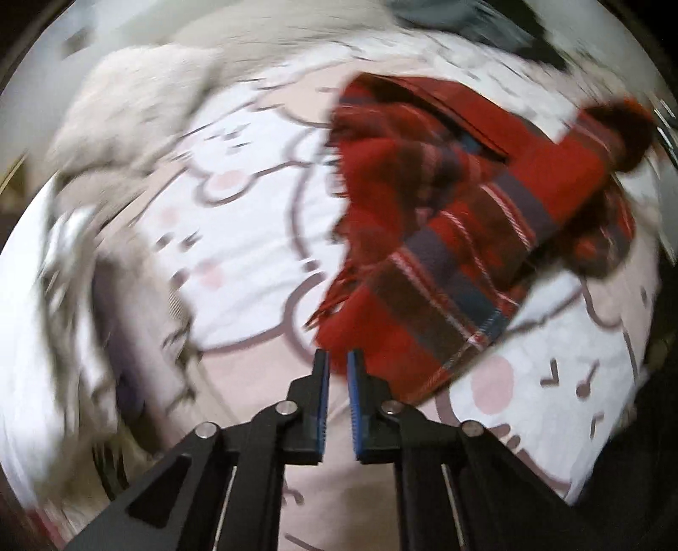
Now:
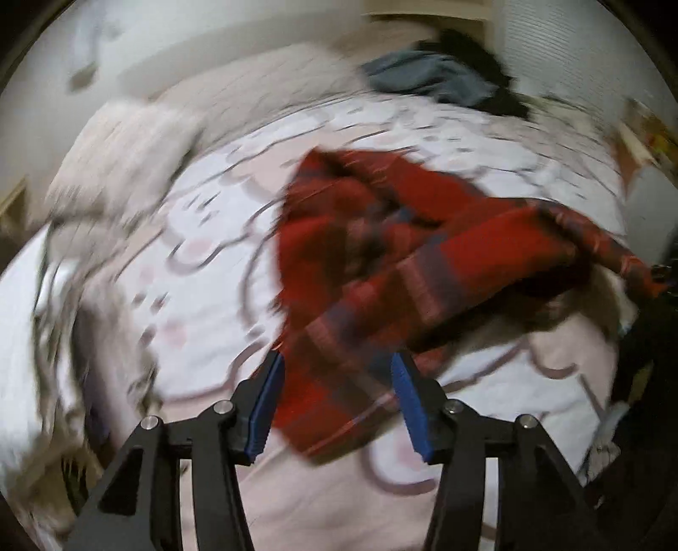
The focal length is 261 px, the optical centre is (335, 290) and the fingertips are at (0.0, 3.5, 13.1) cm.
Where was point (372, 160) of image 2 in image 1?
[429, 86]
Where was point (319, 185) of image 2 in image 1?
[374, 107]
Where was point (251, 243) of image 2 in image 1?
[295, 170]
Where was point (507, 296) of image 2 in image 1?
[569, 239]
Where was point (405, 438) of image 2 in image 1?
[482, 378]
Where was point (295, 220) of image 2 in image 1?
[360, 140]
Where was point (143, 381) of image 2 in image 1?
[179, 333]
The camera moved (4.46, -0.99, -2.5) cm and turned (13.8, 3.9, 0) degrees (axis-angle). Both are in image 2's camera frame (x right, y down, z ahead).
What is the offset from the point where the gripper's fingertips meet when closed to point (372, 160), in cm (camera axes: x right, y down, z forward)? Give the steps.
Same point in image 1: (429, 86)
Lens distortion: too large to triangulate
Estimated depth ≈ 28.2 cm
Right of the camera ≈ 4.5 cm
Down from the camera ≈ -15.6 cm
From the fingertips = (right, down, depth) − fingertips = (4.5, -15.6, 28.2) − (0.0, 3.5, 13.1) = (4.5, -19.1, 15.1) cm
Between the fingers? no
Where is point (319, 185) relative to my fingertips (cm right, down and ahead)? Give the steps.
Same point in image 1: (374, 107)
Lens distortion: too large to triangulate
Estimated depth ≈ 28.4 cm
Right of the camera ≈ -1.8 cm
Down from the camera ≈ -12.2 cm
From the fingertips = (right, down, depth) − fingertips = (-1.8, -12.2, 28.4) − (0.0, 3.5, 13.1) = (-1.8, -15.7, 15.3) cm
Between the fingers? no
